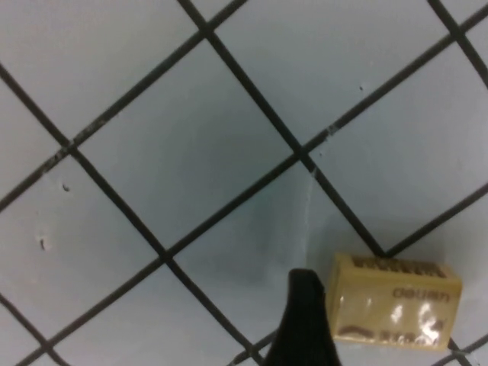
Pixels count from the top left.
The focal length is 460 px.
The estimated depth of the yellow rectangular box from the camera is five inches.
